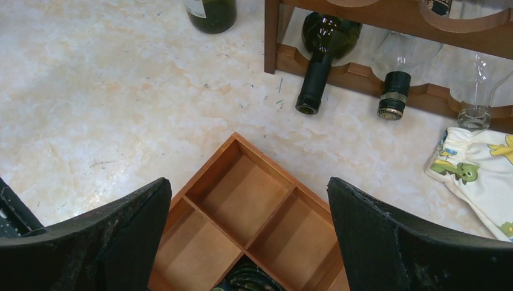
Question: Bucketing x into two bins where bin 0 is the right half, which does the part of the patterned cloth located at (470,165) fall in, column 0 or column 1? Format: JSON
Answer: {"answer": "column 0"}

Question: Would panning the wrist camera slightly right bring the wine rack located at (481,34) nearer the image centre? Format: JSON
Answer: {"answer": "yes"}

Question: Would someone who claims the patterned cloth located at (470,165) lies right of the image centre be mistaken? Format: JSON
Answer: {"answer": "no"}

